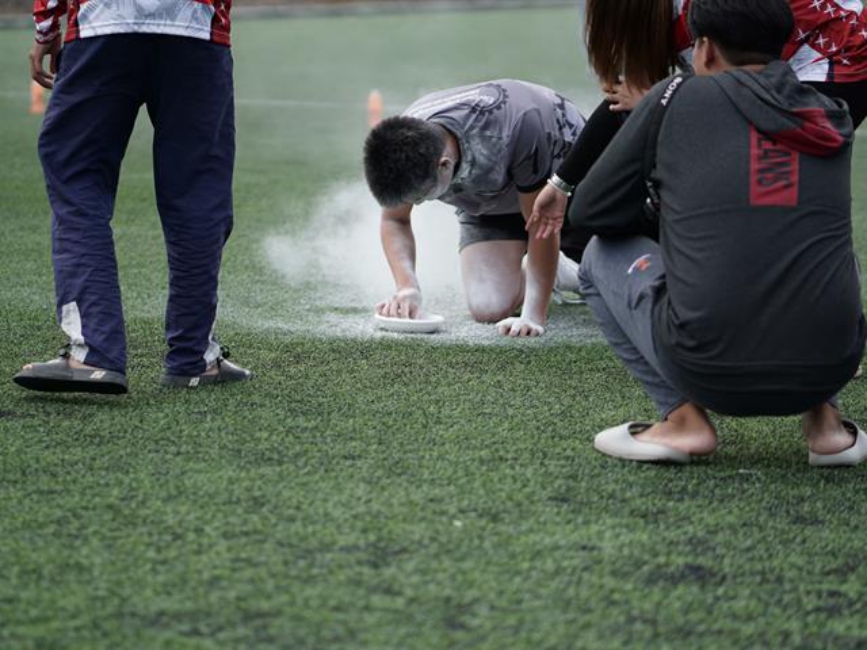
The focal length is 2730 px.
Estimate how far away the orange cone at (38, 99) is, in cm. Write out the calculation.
Edges: (36, 82), (35, 114)
Physical size ≈ 25.0 cm
Size in pixels = √((36 − 35)² + (114 − 82)²) = 32 px
Distance = focal length × physical size ÷ size in pixels = 2730 × 25.0 ÷ 32 = 2132.8 cm
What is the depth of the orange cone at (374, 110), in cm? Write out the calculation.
Edges: (374, 88), (374, 126)
Physical size ≈ 27.2 cm
Size in pixels = 126 − 88 = 38 px
Distance = focal length × physical size ÷ size in pixels = 2730 × 27.2 ÷ 38 = 1954.1 cm
